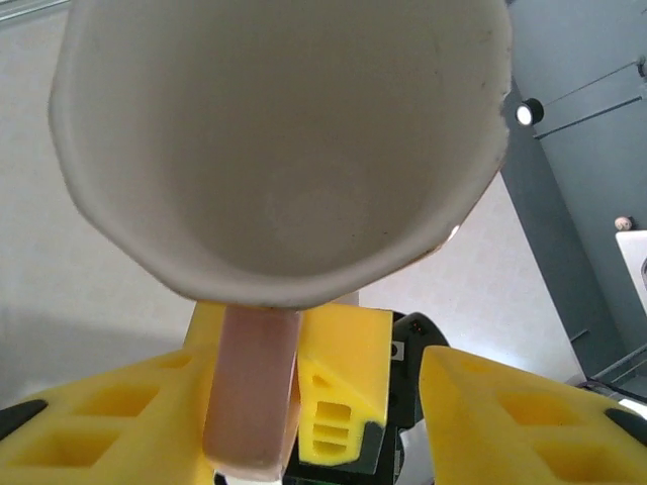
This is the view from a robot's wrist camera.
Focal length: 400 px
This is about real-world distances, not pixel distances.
* **range point 582,104 to point 163,270:** 3.0 m
* **point 575,92 or point 163,270 in front:** point 163,270
* **point 557,61 z-depth:** 2.4 m
* **foreground pick, point 582,104 vs point 131,382:** point 131,382
* **true distance point 131,382 to point 623,285:** 3.5 m
* **larger camera distance point 623,285 or point 531,380:** point 623,285
